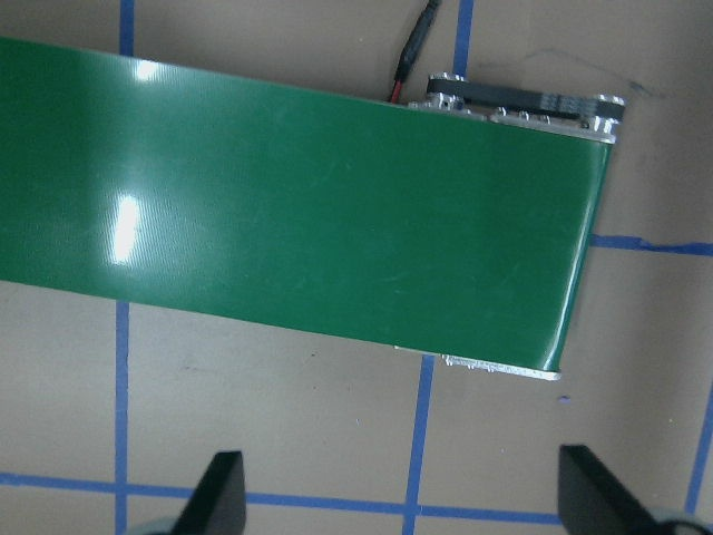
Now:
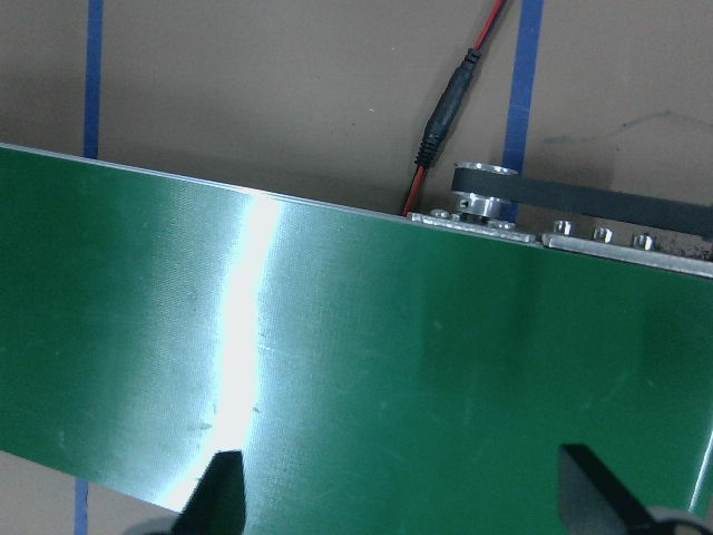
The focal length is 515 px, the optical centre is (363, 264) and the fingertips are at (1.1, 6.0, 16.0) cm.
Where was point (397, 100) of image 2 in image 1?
[377, 32]
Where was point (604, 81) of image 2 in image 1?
[517, 25]
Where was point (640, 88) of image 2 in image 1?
[538, 31]
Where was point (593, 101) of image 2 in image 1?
[510, 38]
